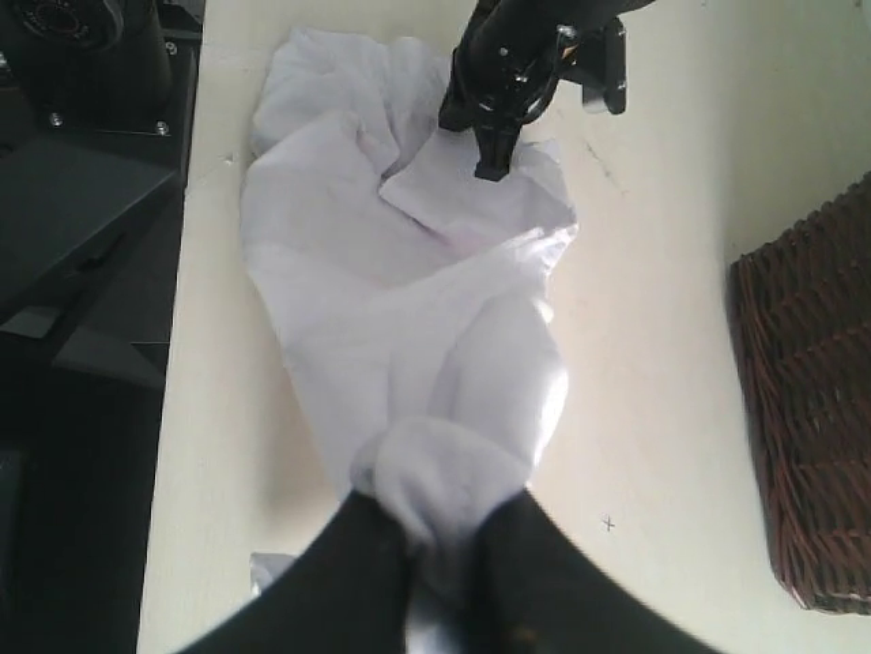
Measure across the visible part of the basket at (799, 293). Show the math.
Physical span: about 28.4 cm
Opposite edges: (800, 222), (800, 604)
Span in the image = 604 - 222 = 382 px
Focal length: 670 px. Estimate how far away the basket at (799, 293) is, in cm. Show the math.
Distance = focal length * physical span / span in the image = 670 * 28.4 / 382 = 49.8 cm
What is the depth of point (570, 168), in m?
0.598
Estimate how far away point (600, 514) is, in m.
0.494
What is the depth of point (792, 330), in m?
0.511
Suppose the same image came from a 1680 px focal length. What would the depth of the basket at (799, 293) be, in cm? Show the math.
Distance = focal length * physical span / span in the image = 1680 * 28.4 / 382 = 124.9 cm
